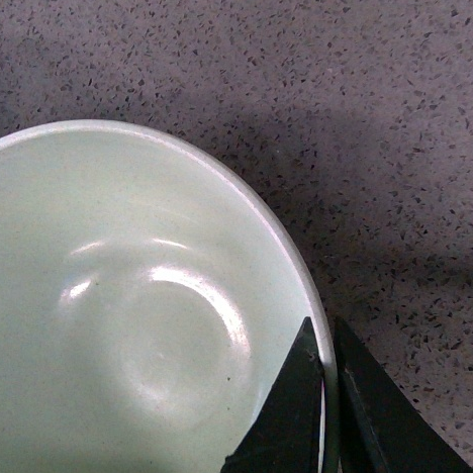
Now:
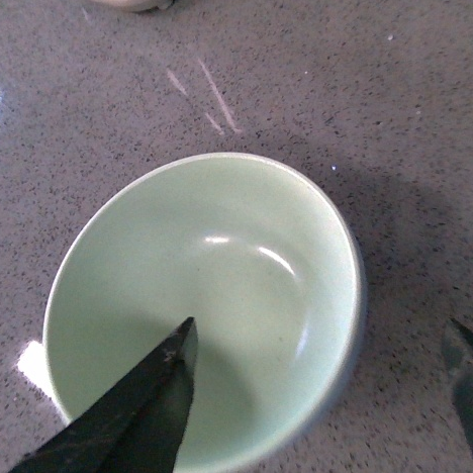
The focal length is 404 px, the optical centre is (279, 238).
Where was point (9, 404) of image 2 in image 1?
out of view
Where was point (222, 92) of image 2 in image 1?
out of view
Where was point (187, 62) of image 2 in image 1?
out of view
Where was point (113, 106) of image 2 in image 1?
out of view
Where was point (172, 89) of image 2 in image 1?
out of view
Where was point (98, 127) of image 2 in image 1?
out of view
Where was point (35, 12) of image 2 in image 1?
out of view
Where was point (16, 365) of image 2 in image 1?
out of view
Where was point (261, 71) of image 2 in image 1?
out of view
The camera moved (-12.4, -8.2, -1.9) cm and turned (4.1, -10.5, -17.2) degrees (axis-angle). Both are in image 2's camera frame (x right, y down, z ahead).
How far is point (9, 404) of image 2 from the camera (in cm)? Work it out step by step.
In image 1: out of view, so can't triangulate
Depth by eye ~ 25.8 cm
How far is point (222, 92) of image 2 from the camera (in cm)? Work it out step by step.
In image 1: out of view, so can't triangulate
Depth by eye ~ 28.4 cm
